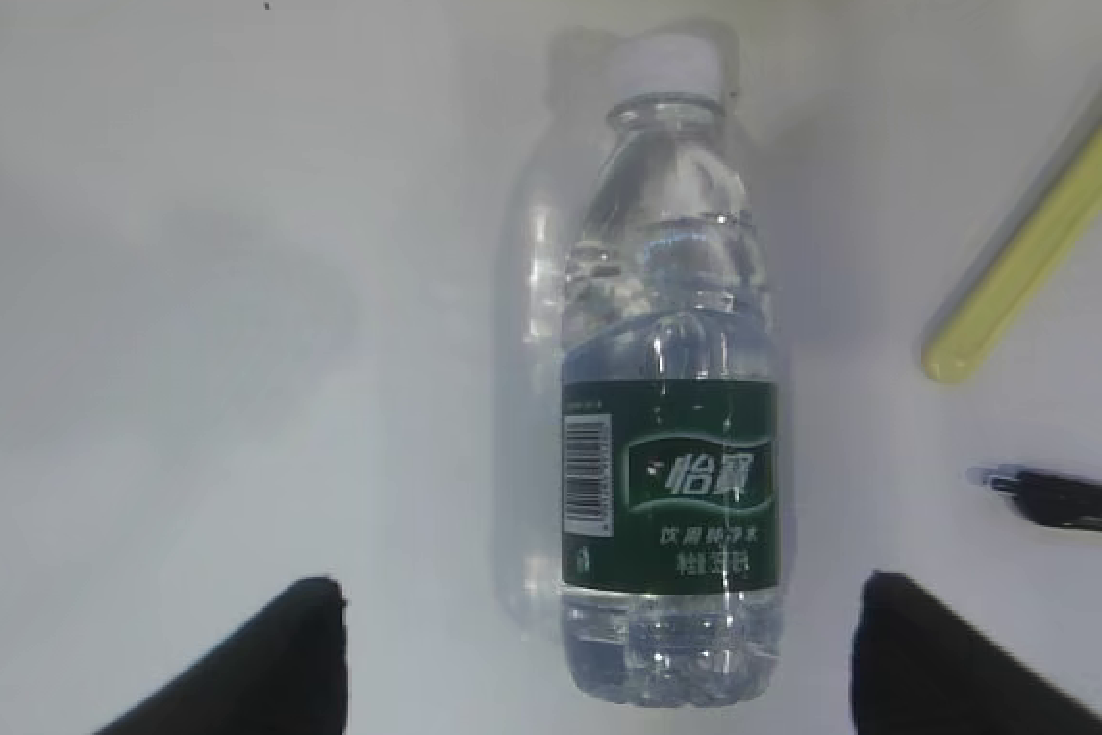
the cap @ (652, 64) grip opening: 1.6 cm
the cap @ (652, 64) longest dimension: 3.1 cm
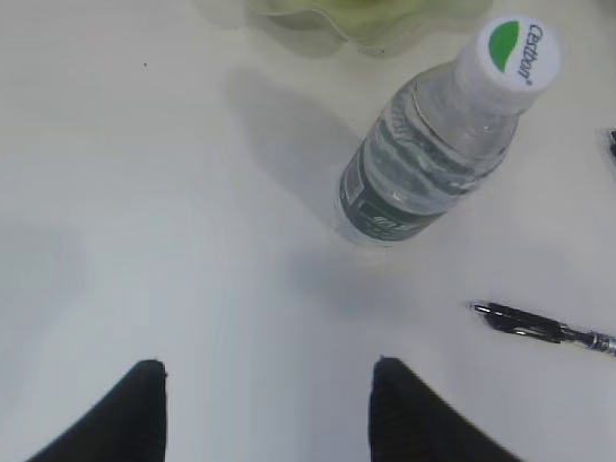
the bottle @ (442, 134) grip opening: 5.3 cm
